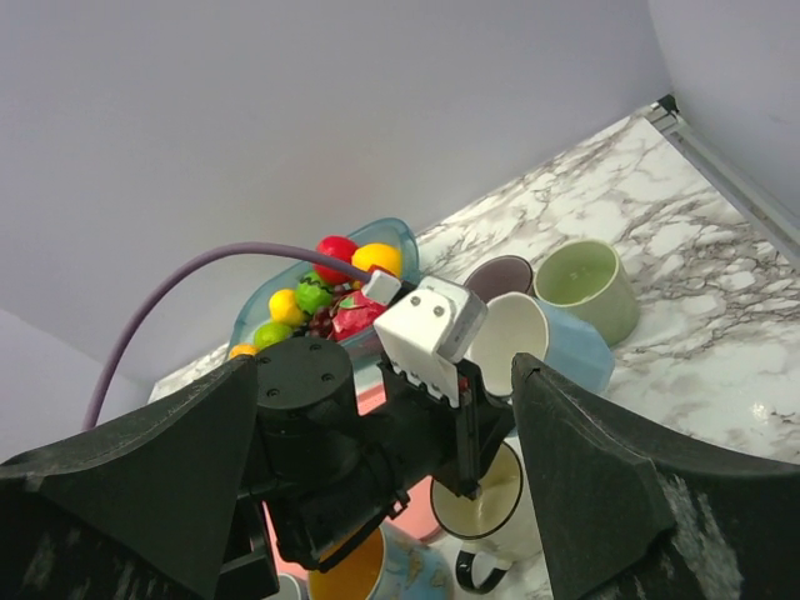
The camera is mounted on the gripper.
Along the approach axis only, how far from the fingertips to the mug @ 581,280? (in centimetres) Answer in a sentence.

The approach-axis offset between the TCP and the mug @ 581,280 is 28.3 cm.

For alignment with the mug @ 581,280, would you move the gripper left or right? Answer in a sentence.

The mug @ 581,280 lies to the gripper's right.

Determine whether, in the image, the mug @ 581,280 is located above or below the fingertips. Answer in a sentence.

In the image, the mug @ 581,280 is above the fingertips.

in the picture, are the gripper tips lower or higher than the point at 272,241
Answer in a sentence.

The gripper tips are lower in the picture.

